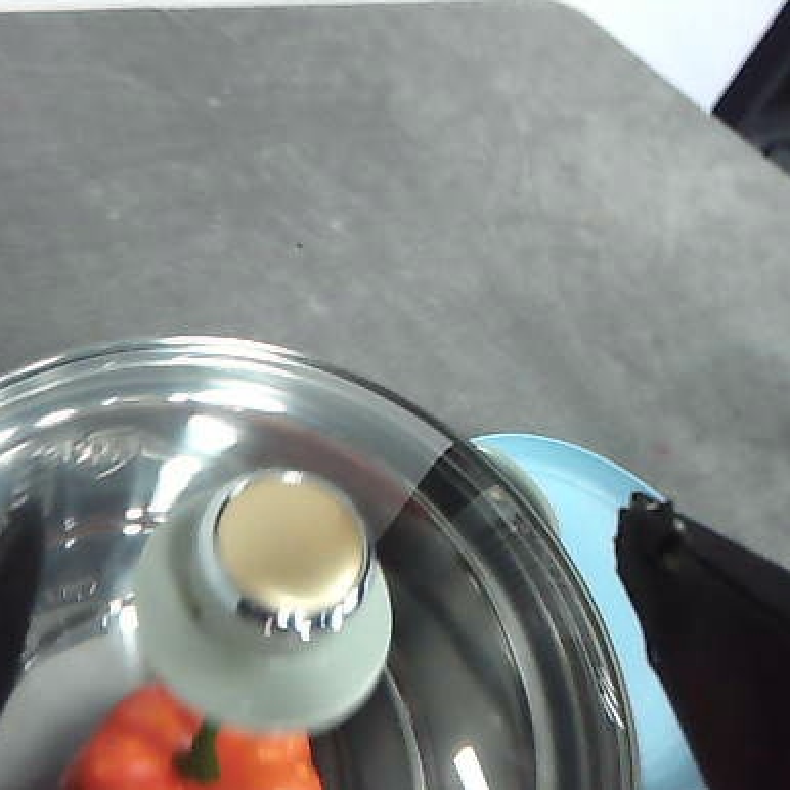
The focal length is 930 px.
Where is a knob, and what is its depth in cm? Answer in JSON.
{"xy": [271, 569], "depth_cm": 22.5}
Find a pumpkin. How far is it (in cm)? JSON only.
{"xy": [193, 780], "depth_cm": 28.5}
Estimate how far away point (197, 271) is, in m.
0.579
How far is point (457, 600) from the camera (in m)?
0.334
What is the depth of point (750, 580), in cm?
10.2
